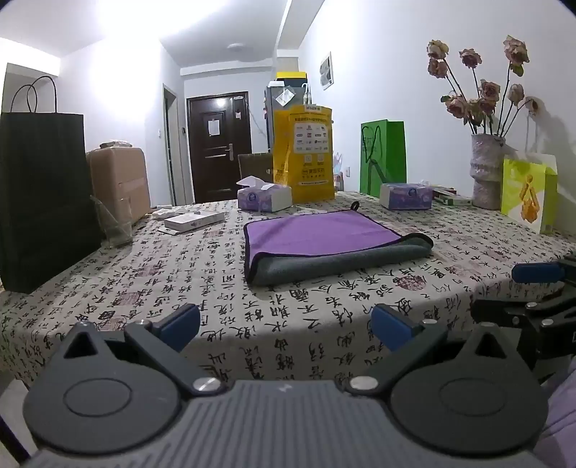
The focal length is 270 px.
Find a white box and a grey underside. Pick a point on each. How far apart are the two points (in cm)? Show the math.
White box: at (194, 220), depth ≈ 62.6 cm
Grey underside: at (330, 264), depth ≈ 36.1 cm
Difference across the image ≈ 29.4 cm
Depth difference = 62.6 - 36.1 = 26.5 cm
Distance = √(difference across the image² + depth difference²) = √(29.4² + 26.5²) = 39.6 cm
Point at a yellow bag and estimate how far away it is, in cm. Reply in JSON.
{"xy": [304, 155], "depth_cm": 78.9}
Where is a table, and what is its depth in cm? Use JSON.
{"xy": [180, 274], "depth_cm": 38.7}
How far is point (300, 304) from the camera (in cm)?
29.6
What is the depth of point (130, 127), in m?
2.458
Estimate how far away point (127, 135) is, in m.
2.419
